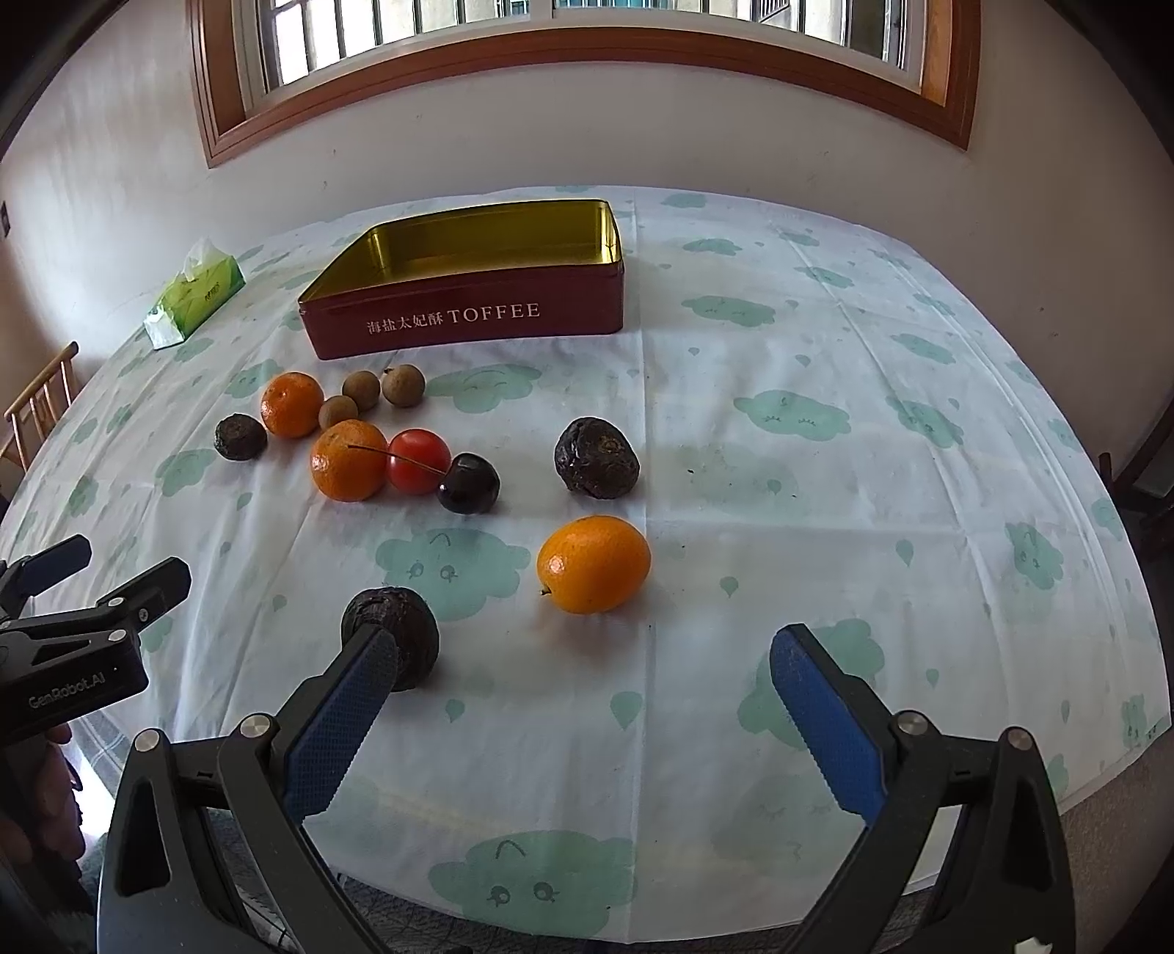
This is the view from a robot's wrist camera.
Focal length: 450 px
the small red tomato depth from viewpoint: 8 inches.
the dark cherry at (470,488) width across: 1 inch.
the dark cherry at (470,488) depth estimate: 7 inches.
